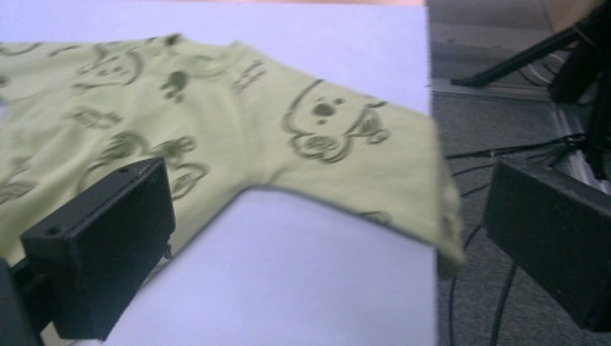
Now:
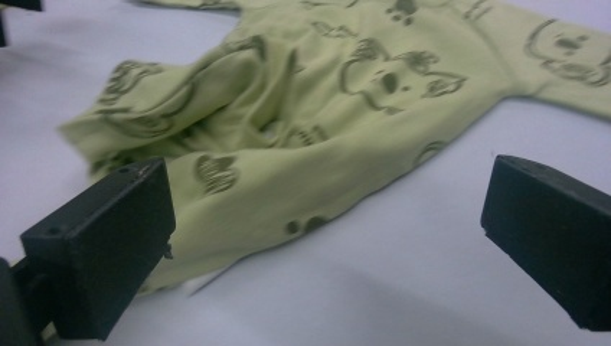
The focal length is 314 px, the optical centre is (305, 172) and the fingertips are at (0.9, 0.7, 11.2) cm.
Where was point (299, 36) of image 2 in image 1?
[49, 139]
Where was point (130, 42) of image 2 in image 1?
out of view
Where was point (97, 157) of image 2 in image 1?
out of view
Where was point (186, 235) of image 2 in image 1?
out of view
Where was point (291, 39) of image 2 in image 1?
[42, 143]
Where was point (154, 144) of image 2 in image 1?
out of view
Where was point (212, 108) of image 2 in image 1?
out of view
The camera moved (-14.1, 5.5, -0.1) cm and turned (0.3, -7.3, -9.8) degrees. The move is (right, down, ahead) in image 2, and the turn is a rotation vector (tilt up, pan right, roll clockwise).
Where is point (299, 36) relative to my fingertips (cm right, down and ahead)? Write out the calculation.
Same point in image 1: (49, 139)
Lens distortion: small
Without the rotation = (49, 139) rotated by (-0.3, 7.3, 9.8) degrees = (118, 107)
Parallax in x = 118 − 299 = -181 px
Pixels from centre = 118 − 305 = -187 px
Depth = (focal length × move right − pixels from centre × move ahead) / parallax = (314 × (-14.1) − (-187) × (-0.1)) / (-181) = (-4427.4 − 18.7) / (-181) = -4446.1 / (-181) = 24.6 cm
Right of the camera = (x − centre x) × depth / focal length = (299 − 305) × 24.6 / 314 = -0.5 cm
Down from the camera = (y − centre y) × depth / focal length = (36 − 172) × 24.6 / 314 = -10.7 cm
From the fingertips = (right, down, depth) − fingertips = (-0.5, -10.7, 24.6) − (0.9, 0.7, 11.2) = (-1.4, -11.4, 13.4) cm
Would closing now pinch that exact spot? no
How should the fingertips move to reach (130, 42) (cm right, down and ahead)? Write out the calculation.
Same point in image 1: out of view, so can't triangulate
Depth ≈ 28.2 cm
Right of the camera ≈ -15.8 cm
Down from the camera ≈ -11.8 cm
From the fingertips = (right, down, depth) − fingertips = (-15.8, -11.8, 28.2) − (0.9, 0.7, 11.2) = (-16.7, -12.5, 17.0) cm
Would closing now pinch that exact spot? no
